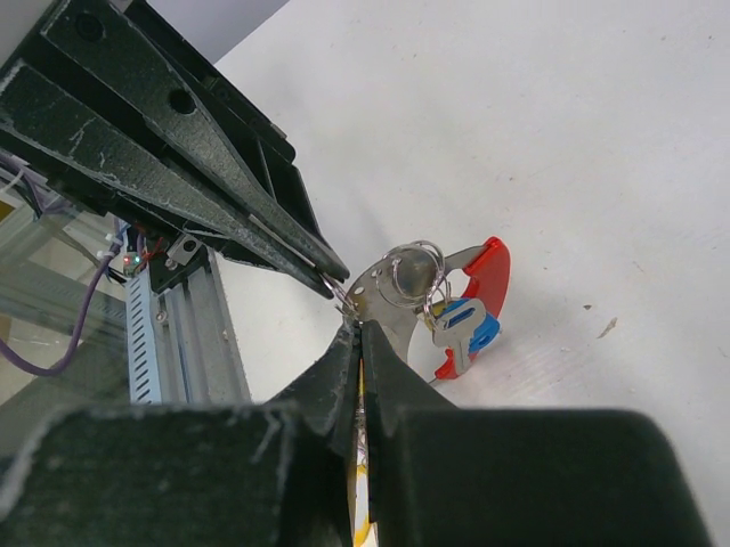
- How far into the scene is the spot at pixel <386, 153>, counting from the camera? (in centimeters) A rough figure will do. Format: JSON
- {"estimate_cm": 39}
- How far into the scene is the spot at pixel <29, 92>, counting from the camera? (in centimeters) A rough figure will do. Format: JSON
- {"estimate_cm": 14}
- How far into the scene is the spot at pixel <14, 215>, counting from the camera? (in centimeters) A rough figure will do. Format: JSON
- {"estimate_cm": 75}
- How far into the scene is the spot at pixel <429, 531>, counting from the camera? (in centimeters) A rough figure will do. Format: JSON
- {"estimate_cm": 3}
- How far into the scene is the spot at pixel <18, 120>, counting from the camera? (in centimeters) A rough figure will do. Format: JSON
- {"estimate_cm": 14}
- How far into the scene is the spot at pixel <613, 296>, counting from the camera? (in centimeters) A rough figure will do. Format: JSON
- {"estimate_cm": 25}
